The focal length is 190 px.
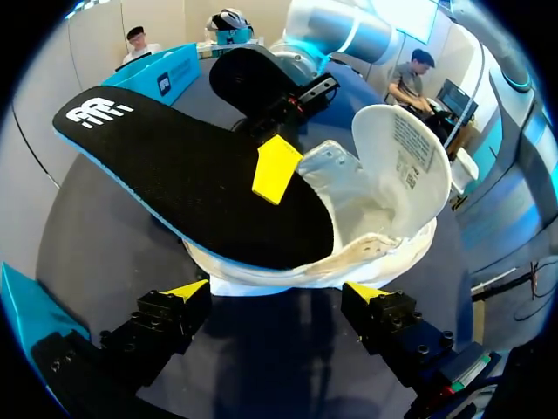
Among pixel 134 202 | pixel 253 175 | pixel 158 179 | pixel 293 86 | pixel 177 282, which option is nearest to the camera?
pixel 158 179

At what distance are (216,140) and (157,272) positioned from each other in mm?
173

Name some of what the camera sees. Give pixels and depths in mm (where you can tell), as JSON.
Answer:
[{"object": "shoe", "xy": [349, 236]}, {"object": "tongue", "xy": [405, 153], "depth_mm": 81}, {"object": "insole", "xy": [192, 188], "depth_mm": 83}]

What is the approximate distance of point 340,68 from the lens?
0.619 meters

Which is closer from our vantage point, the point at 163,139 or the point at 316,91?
the point at 163,139

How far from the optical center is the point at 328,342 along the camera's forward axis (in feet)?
0.511

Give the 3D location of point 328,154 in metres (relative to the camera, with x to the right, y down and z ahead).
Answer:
(0.037, -0.043, 0.128)

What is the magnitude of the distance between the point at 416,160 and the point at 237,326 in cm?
20.2

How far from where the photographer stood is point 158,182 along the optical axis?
7.1 centimetres

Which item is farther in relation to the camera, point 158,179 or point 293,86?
point 293,86

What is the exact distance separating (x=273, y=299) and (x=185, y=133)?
0.168m

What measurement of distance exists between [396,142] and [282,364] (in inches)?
8.35

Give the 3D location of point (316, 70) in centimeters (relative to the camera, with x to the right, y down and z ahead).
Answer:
(5.2, -19.3, 18.9)

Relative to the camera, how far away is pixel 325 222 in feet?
0.480

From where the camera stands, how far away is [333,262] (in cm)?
9.9

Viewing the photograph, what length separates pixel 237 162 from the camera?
0.107m

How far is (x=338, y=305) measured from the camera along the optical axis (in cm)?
17.7

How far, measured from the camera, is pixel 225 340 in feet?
0.496
